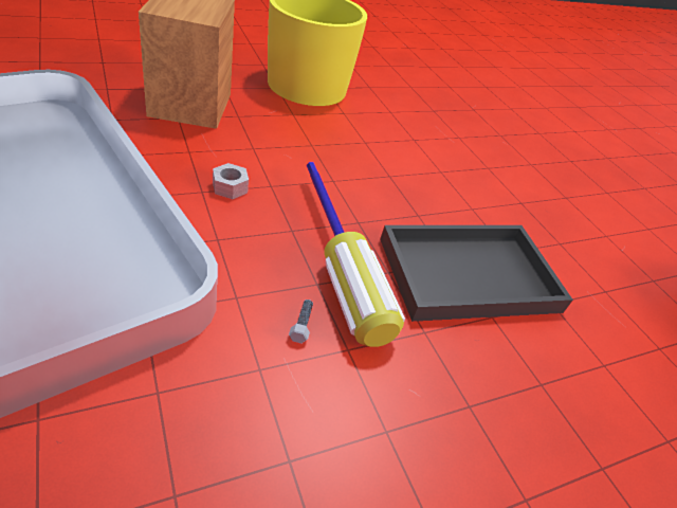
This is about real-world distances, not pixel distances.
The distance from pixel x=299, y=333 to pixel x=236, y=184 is 4.2 inches.
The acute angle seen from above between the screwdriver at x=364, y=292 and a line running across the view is 73 deg.
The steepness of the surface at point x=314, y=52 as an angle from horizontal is 87 deg.
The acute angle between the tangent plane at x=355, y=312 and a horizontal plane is 69 deg.
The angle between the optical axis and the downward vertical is 48 deg.
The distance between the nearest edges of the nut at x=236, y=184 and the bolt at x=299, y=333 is 3.5 inches.
